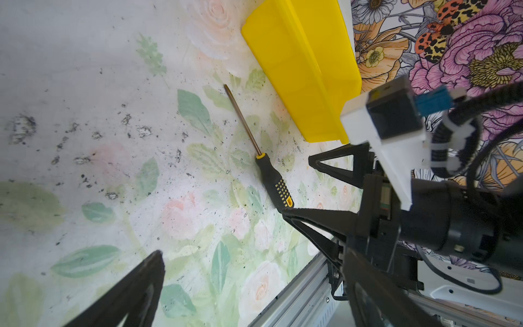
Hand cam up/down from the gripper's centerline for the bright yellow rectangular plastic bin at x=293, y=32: up
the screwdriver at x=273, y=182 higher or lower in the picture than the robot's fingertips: higher
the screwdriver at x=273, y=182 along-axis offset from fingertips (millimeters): 161
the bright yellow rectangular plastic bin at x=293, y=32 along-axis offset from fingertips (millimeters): 196
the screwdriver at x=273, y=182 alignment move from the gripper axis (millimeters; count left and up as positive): -27, -60
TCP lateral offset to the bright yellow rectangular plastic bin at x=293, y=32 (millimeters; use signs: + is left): -47
